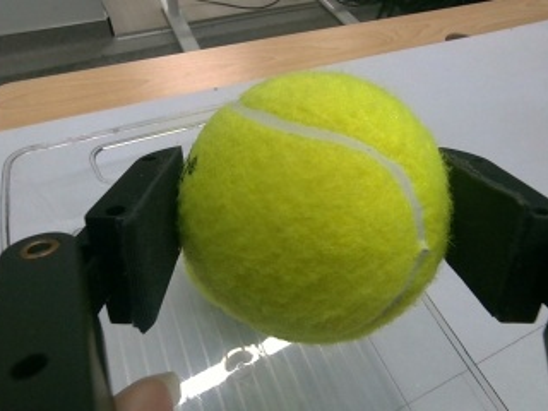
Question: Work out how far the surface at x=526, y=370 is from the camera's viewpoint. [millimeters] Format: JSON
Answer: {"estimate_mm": 214}

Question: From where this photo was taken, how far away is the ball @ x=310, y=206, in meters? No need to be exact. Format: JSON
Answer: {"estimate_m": 0.06}

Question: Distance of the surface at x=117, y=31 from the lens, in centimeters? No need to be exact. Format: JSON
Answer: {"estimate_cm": 163}

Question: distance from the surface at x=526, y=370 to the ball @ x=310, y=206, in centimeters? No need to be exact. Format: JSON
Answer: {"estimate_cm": 23}

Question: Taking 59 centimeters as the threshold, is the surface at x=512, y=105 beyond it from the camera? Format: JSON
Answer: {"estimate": false}

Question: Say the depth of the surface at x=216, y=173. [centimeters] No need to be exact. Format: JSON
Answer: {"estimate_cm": 7}

